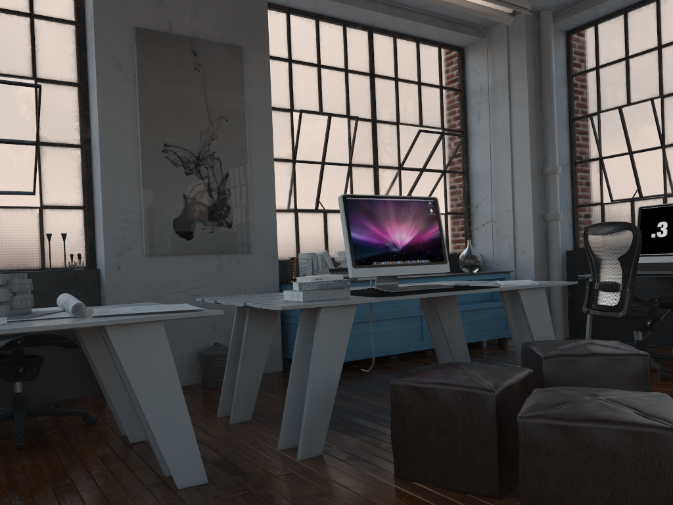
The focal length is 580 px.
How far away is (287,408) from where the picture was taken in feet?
9.07

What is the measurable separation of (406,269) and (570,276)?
326 cm

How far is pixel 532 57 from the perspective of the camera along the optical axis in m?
5.76

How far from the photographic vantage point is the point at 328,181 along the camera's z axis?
5516 mm

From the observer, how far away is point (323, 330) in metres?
2.68

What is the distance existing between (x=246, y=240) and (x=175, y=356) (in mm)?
1039

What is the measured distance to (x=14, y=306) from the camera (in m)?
2.44

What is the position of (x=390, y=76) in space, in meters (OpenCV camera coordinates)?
(0.55, -1.93, 5.87)

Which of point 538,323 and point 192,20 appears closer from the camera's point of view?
point 538,323

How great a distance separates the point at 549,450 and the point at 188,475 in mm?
1392

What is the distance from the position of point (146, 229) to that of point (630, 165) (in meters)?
4.48

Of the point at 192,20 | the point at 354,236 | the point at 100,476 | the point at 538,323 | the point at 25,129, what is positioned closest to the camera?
the point at 100,476

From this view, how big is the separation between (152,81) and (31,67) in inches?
32.4

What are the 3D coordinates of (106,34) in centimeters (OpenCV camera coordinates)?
(-161, -164, 408)

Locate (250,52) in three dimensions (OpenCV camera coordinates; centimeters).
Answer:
(-69, -173, 468)

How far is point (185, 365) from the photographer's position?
4.36m

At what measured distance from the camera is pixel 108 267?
407 cm

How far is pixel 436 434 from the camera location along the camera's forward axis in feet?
7.22

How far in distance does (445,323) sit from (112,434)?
2.28 m

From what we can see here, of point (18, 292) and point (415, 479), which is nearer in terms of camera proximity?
point (415, 479)

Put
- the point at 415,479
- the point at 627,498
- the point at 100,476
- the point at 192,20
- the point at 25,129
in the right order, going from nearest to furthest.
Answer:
1. the point at 627,498
2. the point at 415,479
3. the point at 100,476
4. the point at 25,129
5. the point at 192,20

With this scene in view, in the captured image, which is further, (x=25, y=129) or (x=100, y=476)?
(x=25, y=129)

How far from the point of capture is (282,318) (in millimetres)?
4969
